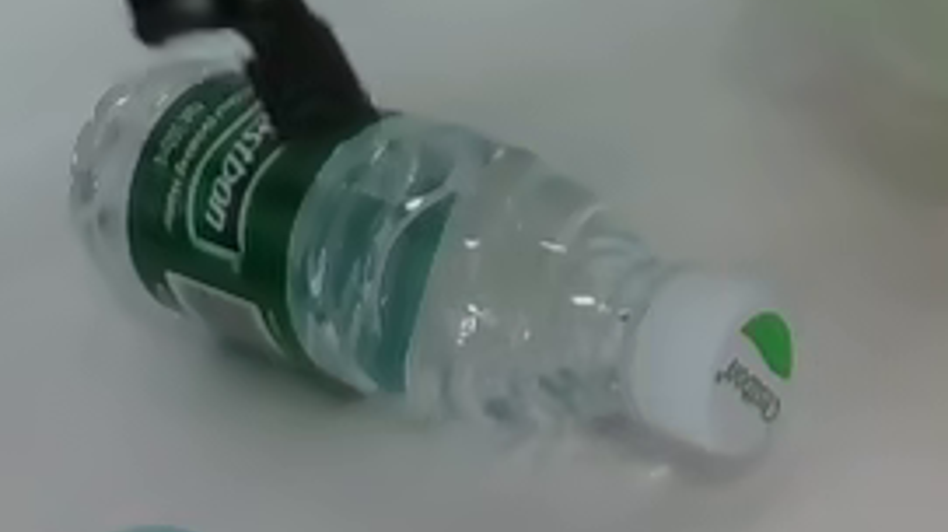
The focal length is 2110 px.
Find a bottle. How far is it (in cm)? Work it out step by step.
Position in the image: (411, 260)
Opposite edges: (392, 396), (474, 135)
Size in pixels = √((474 − 392)² + (396 − 135)²) = 274 px
True size ≈ 5.7 cm
Distance from the camera = focal length × true size ÷ size in pixels = 2110 × 5.7 ÷ 274 = 43.9 cm
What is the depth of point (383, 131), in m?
0.454
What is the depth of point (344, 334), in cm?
44.1
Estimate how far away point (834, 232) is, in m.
0.480
